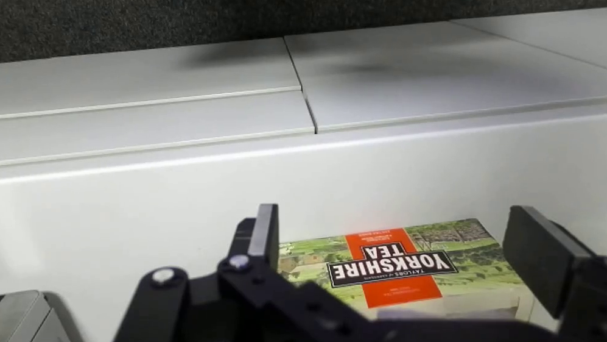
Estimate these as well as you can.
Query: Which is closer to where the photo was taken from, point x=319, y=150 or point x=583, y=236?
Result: Point x=319, y=150.
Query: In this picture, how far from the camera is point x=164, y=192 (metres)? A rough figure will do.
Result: 0.46 m.
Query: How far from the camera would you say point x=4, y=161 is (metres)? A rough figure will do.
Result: 0.45 m.
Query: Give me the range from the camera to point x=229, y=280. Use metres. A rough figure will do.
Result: 0.11 m.
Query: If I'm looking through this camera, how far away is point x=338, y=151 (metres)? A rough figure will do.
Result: 0.46 m.
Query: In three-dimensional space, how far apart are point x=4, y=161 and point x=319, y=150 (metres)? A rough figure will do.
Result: 0.31 m.
